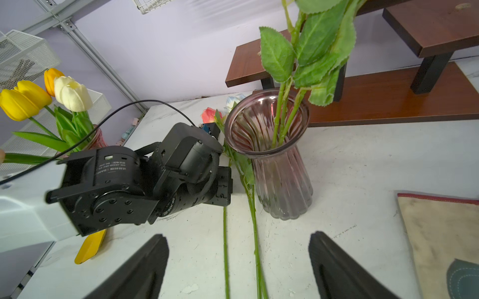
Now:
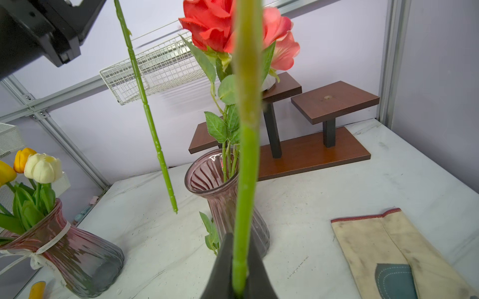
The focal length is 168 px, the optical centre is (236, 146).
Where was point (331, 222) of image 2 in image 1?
[398, 195]
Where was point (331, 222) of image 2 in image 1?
[397, 195]
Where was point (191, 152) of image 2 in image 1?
[228, 85]
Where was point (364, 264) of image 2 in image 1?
[436, 255]
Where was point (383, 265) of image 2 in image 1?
[464, 263]
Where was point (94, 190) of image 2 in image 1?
[134, 112]
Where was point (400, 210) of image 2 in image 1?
out of view
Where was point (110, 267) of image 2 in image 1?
hidden
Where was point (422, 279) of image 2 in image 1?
out of view
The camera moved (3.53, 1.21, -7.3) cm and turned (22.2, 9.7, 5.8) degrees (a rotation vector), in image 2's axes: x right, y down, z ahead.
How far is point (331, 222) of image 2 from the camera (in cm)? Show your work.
Same point in image 1: (397, 195)
Lens distortion: small, but non-square pixels can throw off triangulation
Depth by eye ≈ 34.4 cm
